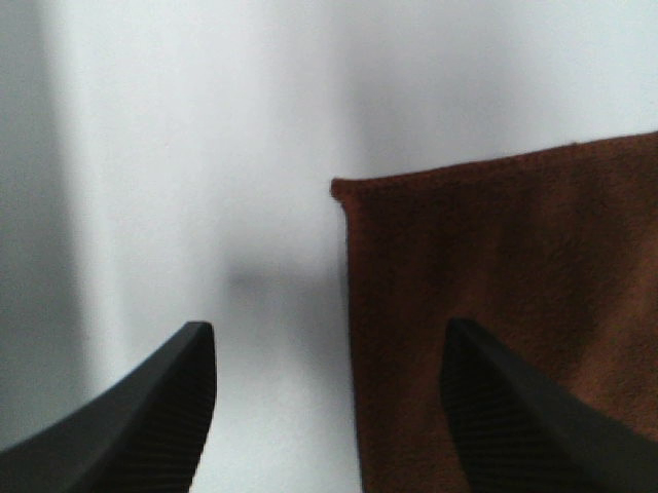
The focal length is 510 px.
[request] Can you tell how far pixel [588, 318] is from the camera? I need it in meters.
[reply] Pixel [588, 318] is at a depth of 0.151 m.
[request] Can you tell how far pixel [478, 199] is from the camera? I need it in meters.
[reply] Pixel [478, 199] is at a depth of 0.151 m.
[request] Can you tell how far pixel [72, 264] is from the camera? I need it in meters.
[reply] Pixel [72, 264] is at a depth of 0.159 m.
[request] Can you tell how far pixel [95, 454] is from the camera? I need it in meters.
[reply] Pixel [95, 454] is at a depth of 0.067 m.
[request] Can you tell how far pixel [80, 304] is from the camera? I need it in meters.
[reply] Pixel [80, 304] is at a depth of 0.159 m.
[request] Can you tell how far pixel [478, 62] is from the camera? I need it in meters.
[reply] Pixel [478, 62] is at a depth of 0.151 m.
